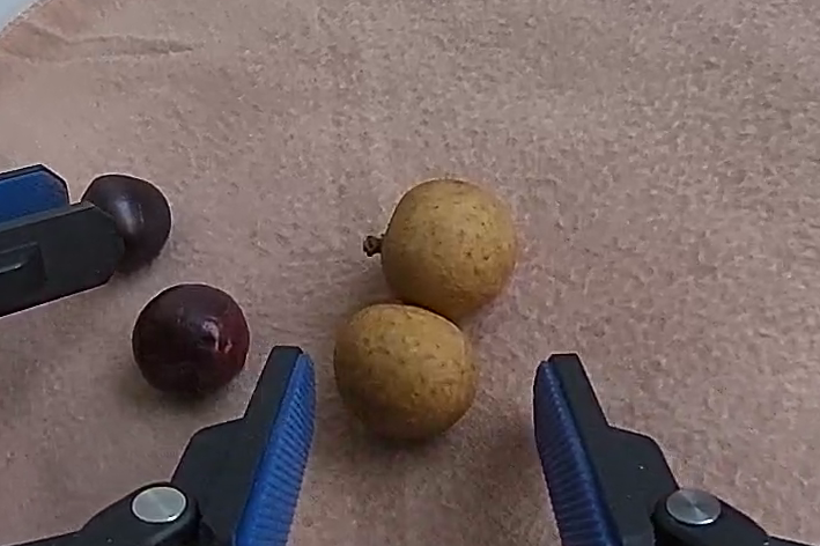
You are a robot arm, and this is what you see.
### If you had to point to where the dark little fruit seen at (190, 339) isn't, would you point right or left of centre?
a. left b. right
b

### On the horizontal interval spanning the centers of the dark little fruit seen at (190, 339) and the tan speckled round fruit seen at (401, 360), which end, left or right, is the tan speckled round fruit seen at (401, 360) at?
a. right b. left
a

